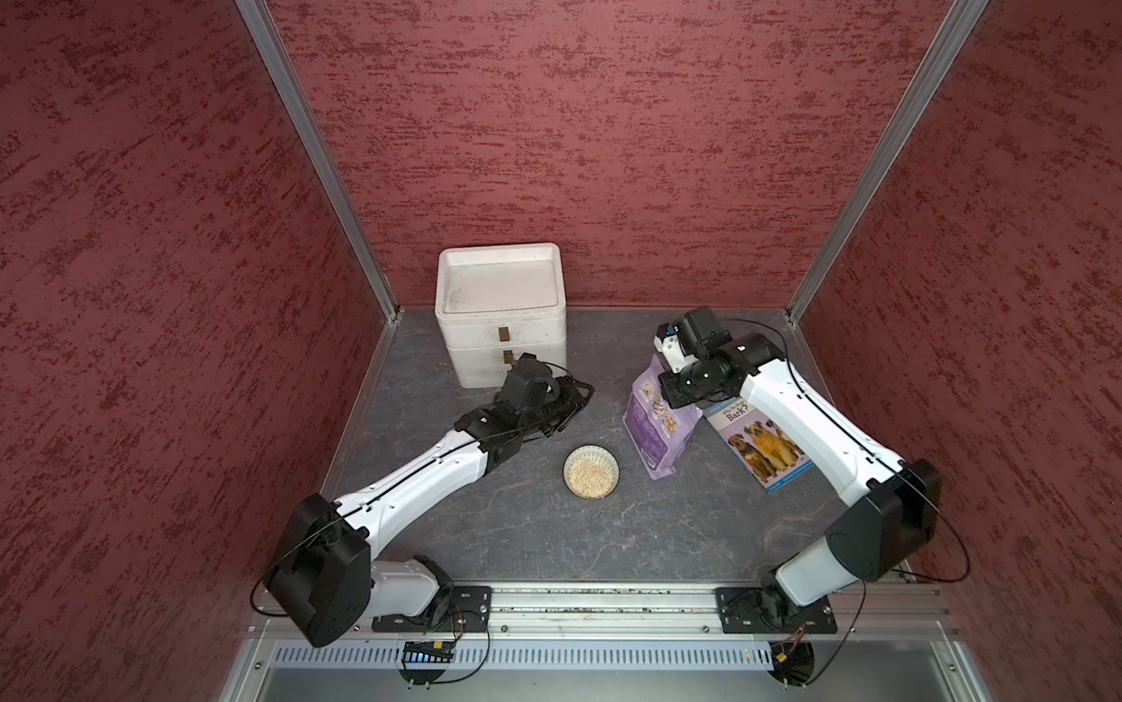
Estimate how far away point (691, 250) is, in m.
1.114
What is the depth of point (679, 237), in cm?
107.8
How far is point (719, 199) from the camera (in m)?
0.996
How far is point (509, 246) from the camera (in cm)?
96.5
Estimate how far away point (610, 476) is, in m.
0.879
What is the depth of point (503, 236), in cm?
107.3
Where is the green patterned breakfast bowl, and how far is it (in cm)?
(590, 471), 86.6 cm
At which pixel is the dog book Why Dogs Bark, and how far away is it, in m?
(762, 457), 0.926 m
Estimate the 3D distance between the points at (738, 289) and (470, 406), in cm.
80.8
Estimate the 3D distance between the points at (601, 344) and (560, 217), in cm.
34.8
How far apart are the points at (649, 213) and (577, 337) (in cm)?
37.3
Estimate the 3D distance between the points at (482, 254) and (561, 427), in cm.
46.6
